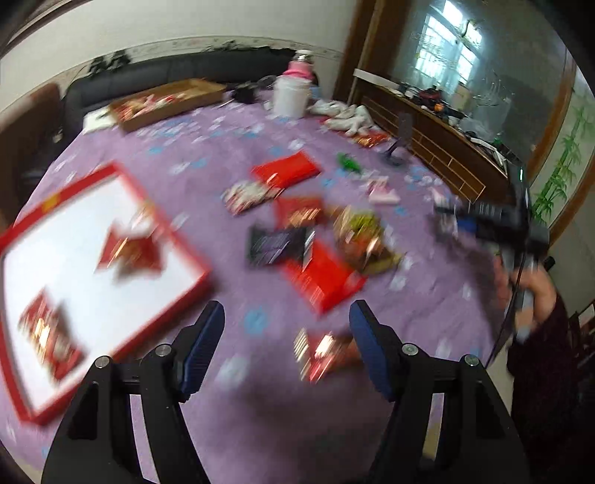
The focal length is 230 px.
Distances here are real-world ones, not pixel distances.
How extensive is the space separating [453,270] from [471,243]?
121 mm

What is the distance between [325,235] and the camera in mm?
276

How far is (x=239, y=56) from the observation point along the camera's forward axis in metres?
1.122

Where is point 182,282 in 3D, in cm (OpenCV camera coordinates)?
(-10.0, 3.7, 20.2)

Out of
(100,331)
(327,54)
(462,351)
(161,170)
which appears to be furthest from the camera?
(327,54)

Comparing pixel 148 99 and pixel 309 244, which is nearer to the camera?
pixel 309 244

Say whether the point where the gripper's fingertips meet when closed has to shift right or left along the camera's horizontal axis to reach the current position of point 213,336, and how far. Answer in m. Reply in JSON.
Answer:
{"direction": "left", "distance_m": 0.033}

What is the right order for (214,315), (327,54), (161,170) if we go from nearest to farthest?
(214,315) < (161,170) < (327,54)

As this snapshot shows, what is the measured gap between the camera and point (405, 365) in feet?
0.217

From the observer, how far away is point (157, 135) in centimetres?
38.2

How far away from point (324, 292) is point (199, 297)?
4.52 inches

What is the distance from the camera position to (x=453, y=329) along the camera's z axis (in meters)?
0.211

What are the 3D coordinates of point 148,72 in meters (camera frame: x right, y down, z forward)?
(-0.861, -1.064, 0.926)

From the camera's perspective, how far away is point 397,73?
1.150m

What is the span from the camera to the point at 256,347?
0.584 feet

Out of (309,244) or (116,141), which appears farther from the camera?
(116,141)

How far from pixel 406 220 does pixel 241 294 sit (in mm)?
275

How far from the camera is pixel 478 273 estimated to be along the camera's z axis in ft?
0.922

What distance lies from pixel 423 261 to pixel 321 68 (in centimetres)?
189.4

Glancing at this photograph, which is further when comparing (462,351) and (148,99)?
(148,99)

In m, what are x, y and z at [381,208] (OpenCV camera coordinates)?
(0.148, -0.056, 0.334)

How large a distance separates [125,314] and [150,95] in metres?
0.647

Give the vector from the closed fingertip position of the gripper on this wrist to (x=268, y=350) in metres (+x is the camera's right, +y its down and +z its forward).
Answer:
(-0.015, 0.054, 0.047)

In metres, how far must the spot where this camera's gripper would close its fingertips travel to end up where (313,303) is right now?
0.086

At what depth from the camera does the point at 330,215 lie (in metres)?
0.276

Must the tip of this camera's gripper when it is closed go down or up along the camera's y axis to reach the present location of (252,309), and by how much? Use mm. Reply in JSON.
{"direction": "down", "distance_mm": 24}

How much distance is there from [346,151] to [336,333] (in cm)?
37.8
